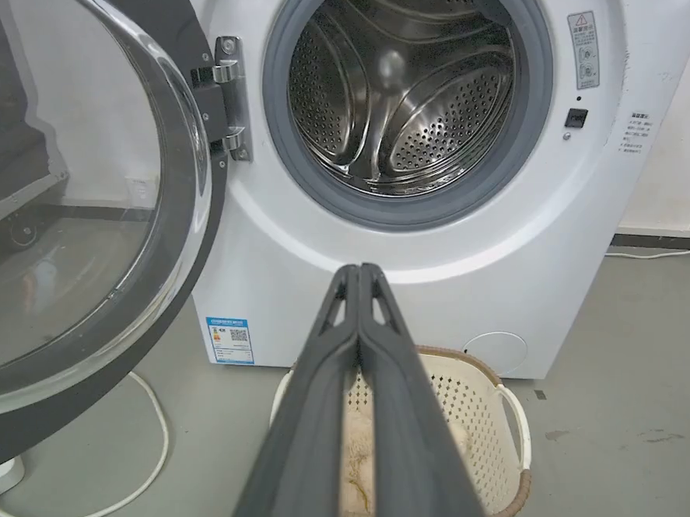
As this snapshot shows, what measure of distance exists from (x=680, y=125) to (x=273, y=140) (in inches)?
42.26

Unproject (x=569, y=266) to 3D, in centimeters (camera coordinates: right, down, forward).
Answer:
(32.6, 1.2, 53.0)

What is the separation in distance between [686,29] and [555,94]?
0.141m

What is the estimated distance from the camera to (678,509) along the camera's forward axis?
0.509m

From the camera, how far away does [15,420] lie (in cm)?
32.7

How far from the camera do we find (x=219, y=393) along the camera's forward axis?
0.687m

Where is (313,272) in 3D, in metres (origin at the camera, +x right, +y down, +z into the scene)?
(-0.046, 0.022, 0.569)

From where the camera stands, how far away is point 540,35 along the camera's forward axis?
0.392m

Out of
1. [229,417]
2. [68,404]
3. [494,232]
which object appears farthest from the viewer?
[229,417]

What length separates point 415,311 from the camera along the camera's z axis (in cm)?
59.6

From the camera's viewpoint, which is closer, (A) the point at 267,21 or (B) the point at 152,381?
(A) the point at 267,21

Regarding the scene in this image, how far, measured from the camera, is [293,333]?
0.642 metres

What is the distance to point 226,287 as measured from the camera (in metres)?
0.599

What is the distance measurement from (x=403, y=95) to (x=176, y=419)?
74.4cm

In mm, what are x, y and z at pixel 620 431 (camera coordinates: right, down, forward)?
(476, 302, 618)

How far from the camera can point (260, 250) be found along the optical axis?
55.5cm

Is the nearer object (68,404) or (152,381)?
(68,404)

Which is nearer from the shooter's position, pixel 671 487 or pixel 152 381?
pixel 671 487

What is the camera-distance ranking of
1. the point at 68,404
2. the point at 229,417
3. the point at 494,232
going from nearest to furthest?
the point at 68,404, the point at 494,232, the point at 229,417

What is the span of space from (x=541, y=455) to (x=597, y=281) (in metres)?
0.580

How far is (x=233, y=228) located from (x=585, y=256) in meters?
0.499

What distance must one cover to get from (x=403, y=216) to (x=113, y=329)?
0.364 metres

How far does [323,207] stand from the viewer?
0.538 m
